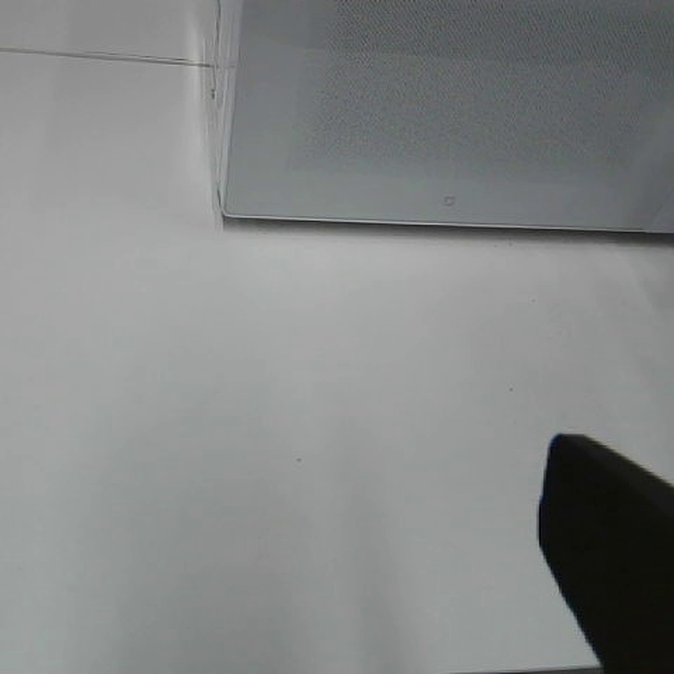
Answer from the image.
The three-part move needed to put the fingertips on the microwave @ (473, 113) is 14.6 centimeters right, 2.7 centimeters up and 38.7 centimeters forward.
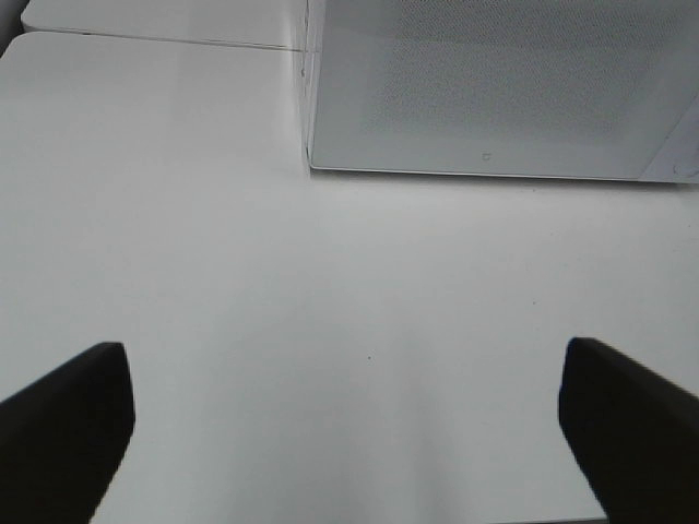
The three-part move needed to put the fingertips on the microwave @ (494, 87) is 13.4 centimeters right, 2.7 centimeters up and 38.6 centimeters forward.
